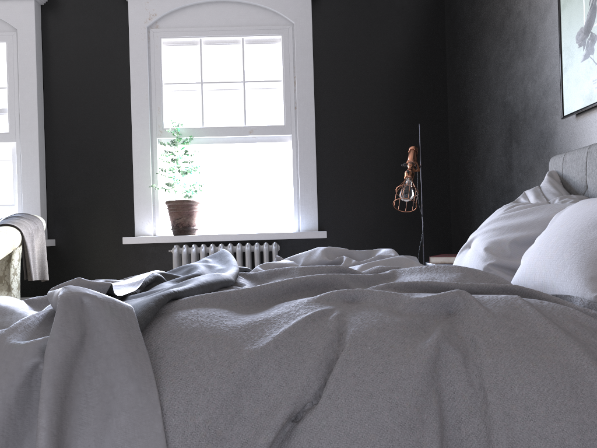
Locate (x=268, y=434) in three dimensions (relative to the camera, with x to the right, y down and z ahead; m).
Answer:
(-0.07, 0.44, 1.13)

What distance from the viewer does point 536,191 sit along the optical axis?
9.11ft

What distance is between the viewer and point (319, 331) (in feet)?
4.34

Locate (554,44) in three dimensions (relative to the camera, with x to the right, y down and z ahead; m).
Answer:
(1.59, -1.18, 3.21)

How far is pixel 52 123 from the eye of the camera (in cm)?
531

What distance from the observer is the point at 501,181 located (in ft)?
13.3

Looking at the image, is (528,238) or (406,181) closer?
(528,238)

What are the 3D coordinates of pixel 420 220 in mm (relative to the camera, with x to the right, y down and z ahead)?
(1262, -147, 5368)

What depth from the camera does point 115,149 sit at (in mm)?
5321

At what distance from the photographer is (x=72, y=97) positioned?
5.32 meters

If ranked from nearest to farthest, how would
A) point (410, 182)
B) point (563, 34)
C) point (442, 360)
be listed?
1. point (442, 360)
2. point (563, 34)
3. point (410, 182)

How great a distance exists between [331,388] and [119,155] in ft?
15.4

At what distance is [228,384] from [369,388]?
324mm

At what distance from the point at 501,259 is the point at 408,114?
11.0 feet

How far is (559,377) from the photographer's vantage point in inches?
45.9

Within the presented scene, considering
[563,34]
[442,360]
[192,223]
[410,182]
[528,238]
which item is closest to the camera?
[442,360]

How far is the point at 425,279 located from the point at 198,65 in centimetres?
415

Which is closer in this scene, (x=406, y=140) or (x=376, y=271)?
(x=376, y=271)

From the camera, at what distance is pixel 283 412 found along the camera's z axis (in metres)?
1.15

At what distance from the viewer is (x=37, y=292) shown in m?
5.31

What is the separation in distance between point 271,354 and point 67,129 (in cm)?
487

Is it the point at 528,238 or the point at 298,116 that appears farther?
the point at 298,116

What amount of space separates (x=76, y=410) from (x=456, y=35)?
4.99 meters
